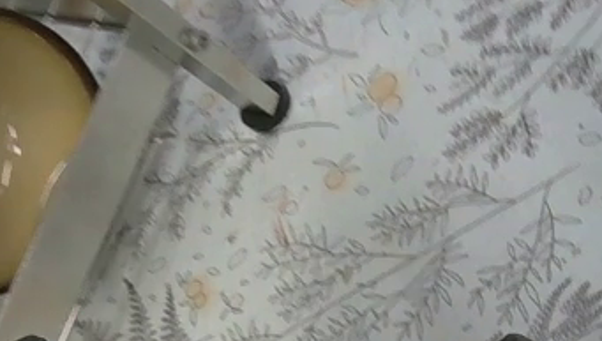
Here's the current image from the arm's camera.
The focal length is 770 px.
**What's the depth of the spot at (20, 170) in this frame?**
329 millimetres, roughly.

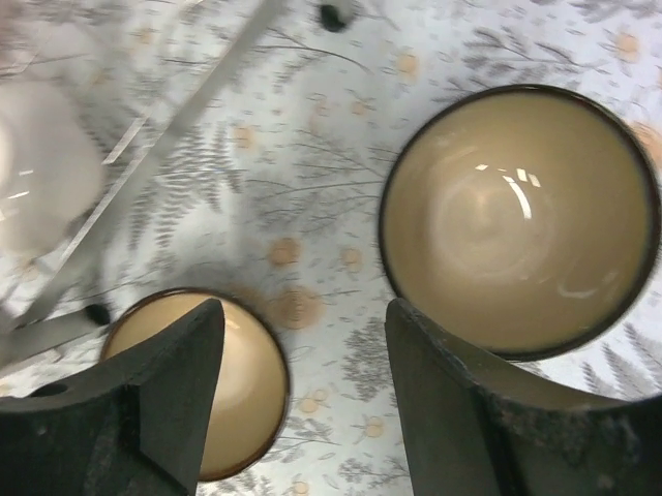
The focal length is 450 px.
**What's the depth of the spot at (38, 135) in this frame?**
218 millimetres, roughly.

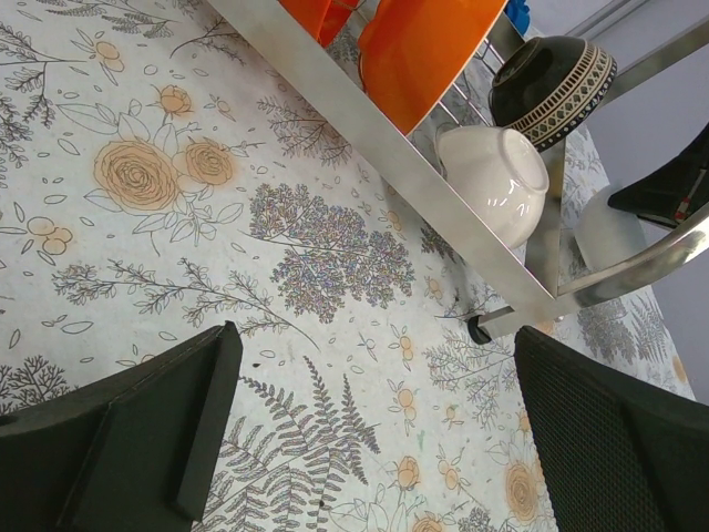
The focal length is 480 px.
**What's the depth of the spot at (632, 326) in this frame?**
592 millimetres, roughly.

